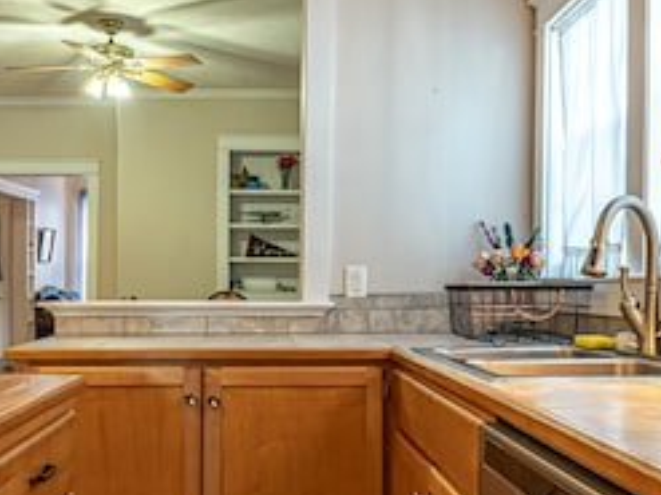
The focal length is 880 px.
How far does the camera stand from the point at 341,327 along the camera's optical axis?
10.1 feet

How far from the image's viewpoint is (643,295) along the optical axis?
85.0 inches

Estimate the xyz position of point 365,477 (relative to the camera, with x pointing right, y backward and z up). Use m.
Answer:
(0.10, -2.44, -0.65)

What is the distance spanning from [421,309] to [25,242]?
252 inches

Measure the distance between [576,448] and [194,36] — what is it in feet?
16.5

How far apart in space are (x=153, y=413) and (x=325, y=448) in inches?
19.3

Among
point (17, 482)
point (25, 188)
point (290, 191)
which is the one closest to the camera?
point (17, 482)

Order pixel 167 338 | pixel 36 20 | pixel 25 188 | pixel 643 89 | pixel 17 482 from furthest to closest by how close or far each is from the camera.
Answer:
pixel 25 188 > pixel 36 20 > pixel 167 338 > pixel 643 89 > pixel 17 482

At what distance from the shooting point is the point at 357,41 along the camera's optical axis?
3.14 metres

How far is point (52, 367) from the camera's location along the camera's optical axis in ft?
8.02

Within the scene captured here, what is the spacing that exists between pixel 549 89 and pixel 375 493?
1.50 m

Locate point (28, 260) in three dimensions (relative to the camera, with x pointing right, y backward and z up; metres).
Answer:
(-2.93, -8.60, -0.15)

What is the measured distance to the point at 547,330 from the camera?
2728 millimetres

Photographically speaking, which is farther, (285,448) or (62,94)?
(62,94)

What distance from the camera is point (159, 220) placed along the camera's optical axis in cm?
695

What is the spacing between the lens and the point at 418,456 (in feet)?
6.72

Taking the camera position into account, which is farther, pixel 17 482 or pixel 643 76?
pixel 643 76

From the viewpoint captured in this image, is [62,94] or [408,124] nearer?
[408,124]

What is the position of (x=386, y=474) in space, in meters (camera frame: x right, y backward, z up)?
(0.16, -2.43, -0.65)

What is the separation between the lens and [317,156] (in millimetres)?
3101

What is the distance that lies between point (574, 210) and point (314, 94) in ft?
3.16

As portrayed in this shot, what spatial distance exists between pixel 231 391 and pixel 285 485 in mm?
306

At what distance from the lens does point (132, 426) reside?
2.44 meters
